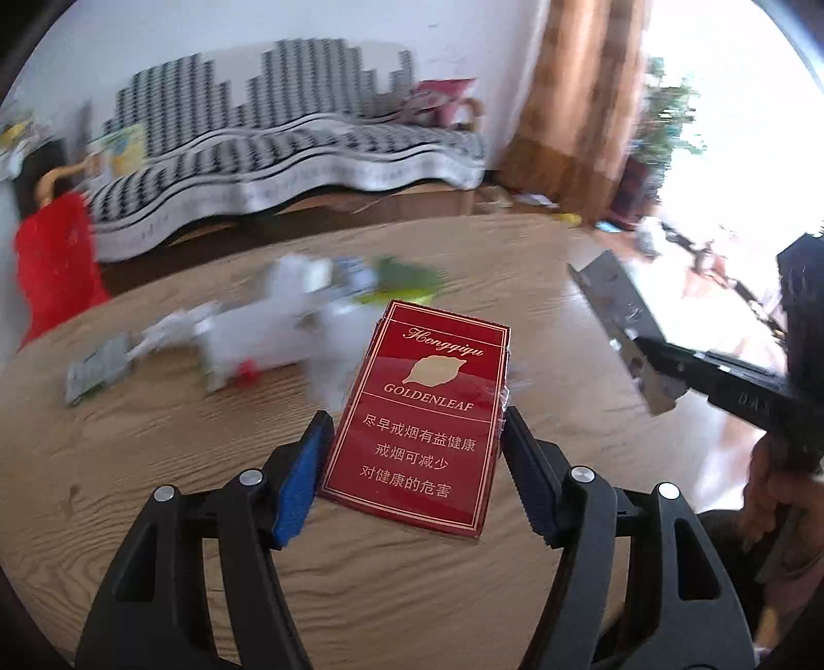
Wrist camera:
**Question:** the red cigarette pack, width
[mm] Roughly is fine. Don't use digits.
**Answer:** fifty-four millimetres

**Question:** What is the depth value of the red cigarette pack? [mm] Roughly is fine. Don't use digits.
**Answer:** ninety-eight millimetres

